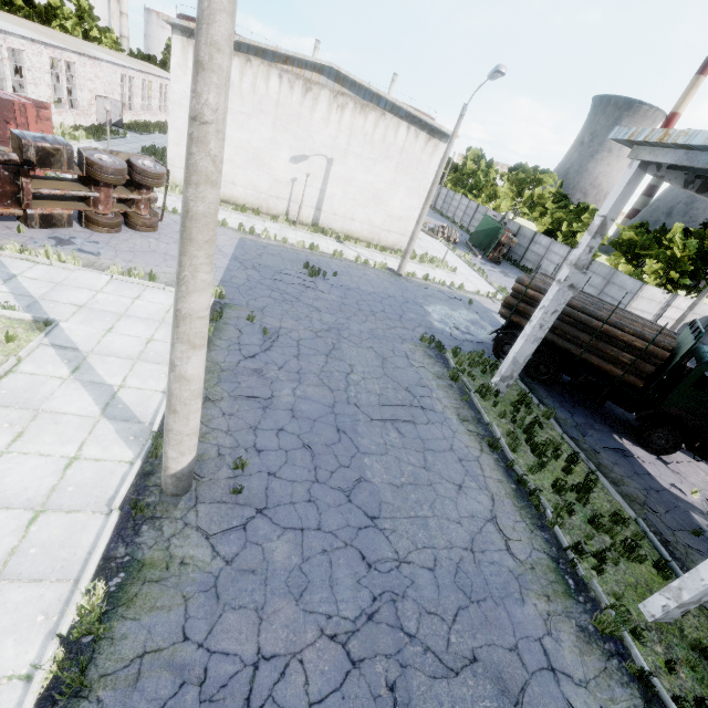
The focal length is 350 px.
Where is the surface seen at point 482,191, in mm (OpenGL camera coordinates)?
(19694, 24765, -54094)

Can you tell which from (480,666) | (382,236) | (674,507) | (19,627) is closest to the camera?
(19,627)

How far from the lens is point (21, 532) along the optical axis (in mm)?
5078

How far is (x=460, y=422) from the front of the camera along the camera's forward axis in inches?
423

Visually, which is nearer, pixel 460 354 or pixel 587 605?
pixel 587 605

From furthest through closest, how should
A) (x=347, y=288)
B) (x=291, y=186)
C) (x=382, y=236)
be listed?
(x=382, y=236)
(x=291, y=186)
(x=347, y=288)

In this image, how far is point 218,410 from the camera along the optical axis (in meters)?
8.12

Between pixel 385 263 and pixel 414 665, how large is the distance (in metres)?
19.3

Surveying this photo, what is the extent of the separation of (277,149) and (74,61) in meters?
19.7

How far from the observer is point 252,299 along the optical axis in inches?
520

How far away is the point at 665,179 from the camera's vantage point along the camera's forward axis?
931cm

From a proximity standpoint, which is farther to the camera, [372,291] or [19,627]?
[372,291]

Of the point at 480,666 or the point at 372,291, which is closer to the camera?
the point at 480,666

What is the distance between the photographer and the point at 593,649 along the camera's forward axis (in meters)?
6.21

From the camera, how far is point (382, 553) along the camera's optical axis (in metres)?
6.48

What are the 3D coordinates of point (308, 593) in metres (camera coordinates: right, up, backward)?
(-0.72, -3.76, -5.56)

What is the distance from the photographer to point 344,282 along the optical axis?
58.0ft

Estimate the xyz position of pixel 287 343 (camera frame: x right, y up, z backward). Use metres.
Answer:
(-2.15, 0.34, -11.39)

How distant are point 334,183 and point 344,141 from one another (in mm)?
2472

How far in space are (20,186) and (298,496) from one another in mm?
13574

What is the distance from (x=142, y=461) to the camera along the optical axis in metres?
6.46

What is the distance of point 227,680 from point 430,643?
3.01m

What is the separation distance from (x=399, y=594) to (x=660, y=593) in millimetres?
5343
